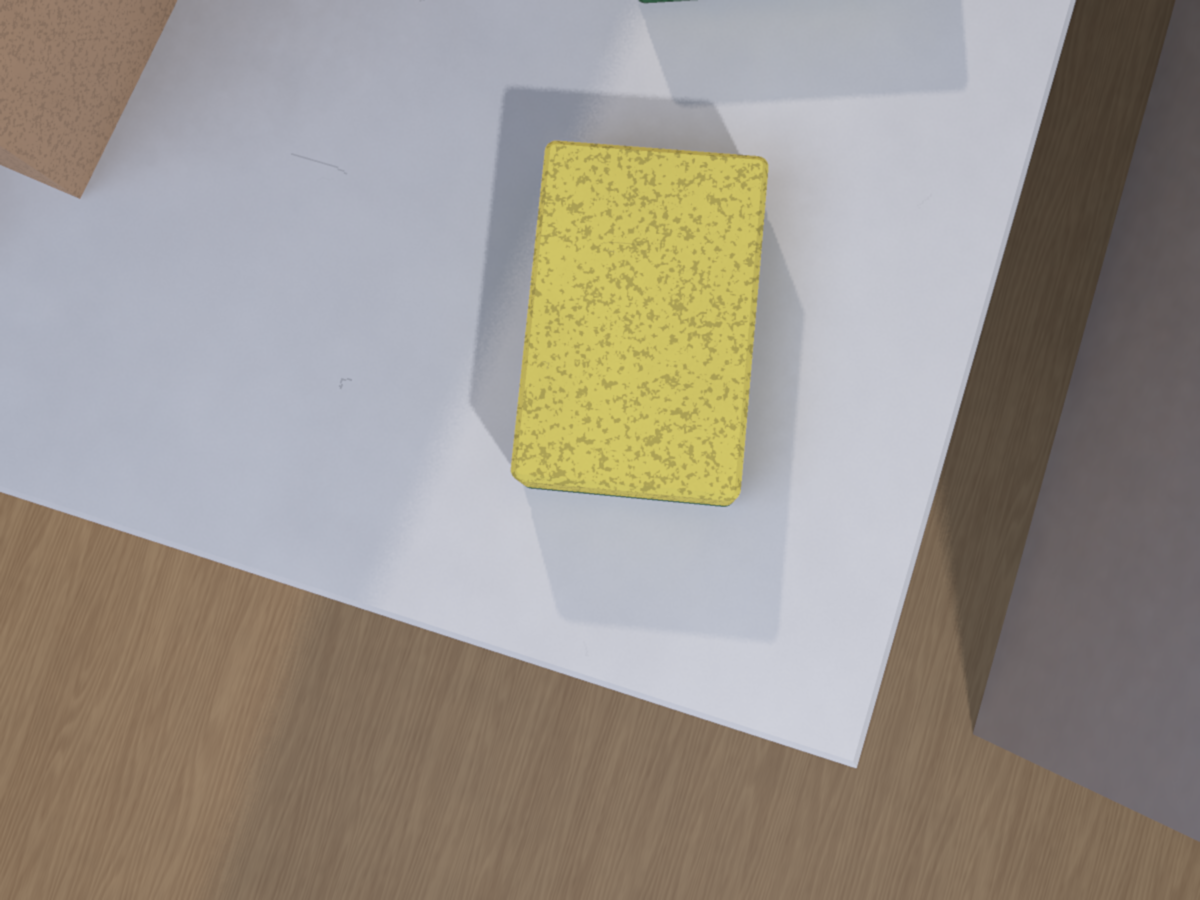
<question>What's the camera's distance to the sponge at (x=641, y=323)? Tell me briefly.</question>
<answer>About 36.4 cm from the camera.</answer>
<question>How much distance separates the camera from the spot at (x=895, y=778)? Tell me briefly.</question>
<answer>It's about 115.6 cm away.</answer>
<question>Depth estimate for the spot at (x=759, y=688), please. Tell me briefly.</question>
<answer>Approximately 38.0 cm.</answer>
<question>how far behind the spot at (x=800, y=633), depth-wise, is the spot at (x=1148, y=523)? Tell me briefly.</question>
<answer>50.2 cm farther.</answer>
<question>Can you tell how far the spot at (x=370, y=408) is from the camera? Tell me briefly.</question>
<answer>It's roughly 39.7 cm from the lens.</answer>
